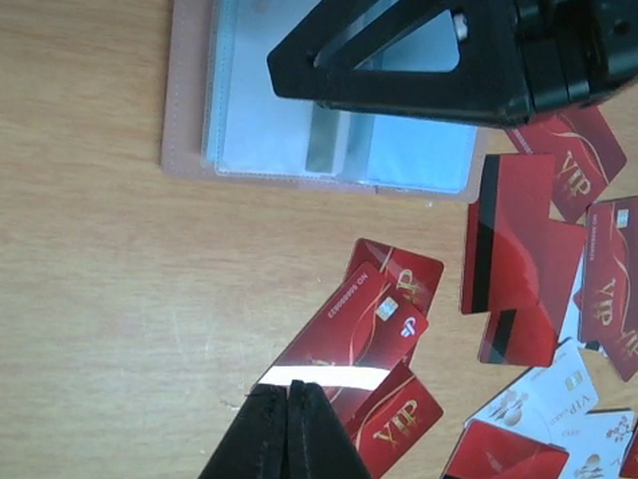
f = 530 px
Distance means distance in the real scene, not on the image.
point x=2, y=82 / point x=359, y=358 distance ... 200 millimetres
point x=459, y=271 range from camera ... 283 millimetres
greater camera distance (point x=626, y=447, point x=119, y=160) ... point x=626, y=447
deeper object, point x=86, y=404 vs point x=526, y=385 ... point x=526, y=385
